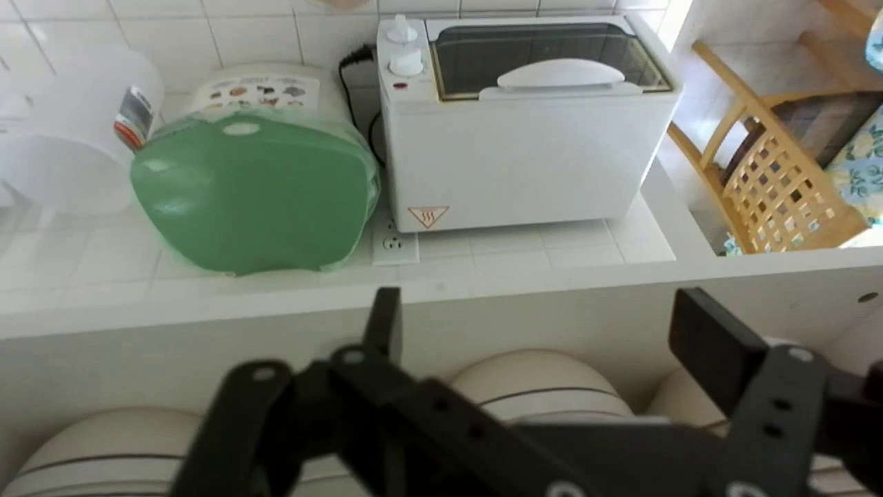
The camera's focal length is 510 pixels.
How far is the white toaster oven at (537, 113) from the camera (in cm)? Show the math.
True span ≈ 34.3 cm
Endpoints: (384, 125), (676, 104)
Span in the image = √((676 - 384)² + (125 - 104)²) = 293 px
Distance = focal length × true span / span in the image = 510 × 34.3 / 293 = 59.7 cm
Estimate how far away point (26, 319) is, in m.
0.325
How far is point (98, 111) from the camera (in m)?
0.576
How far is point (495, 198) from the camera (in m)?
0.678
